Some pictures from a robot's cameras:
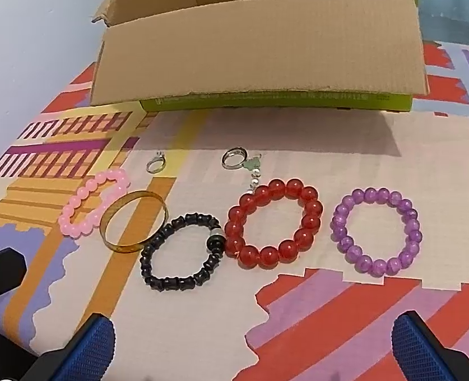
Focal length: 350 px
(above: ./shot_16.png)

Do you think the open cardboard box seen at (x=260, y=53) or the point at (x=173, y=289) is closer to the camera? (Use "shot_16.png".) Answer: The point at (x=173, y=289).
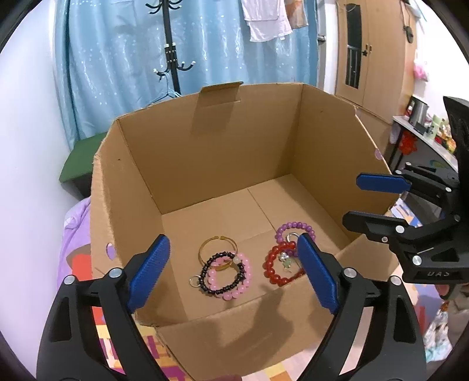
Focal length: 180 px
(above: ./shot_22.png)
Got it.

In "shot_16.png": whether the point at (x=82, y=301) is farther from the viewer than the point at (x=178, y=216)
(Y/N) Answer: N.
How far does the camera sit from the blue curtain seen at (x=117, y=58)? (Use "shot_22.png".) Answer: 0.668 m.
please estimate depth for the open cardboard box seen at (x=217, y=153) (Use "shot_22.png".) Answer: 0.298 m.
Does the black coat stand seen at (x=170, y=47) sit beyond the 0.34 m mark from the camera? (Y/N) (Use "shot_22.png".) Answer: Y.
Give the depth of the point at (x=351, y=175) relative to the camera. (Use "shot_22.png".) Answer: 0.236 m.
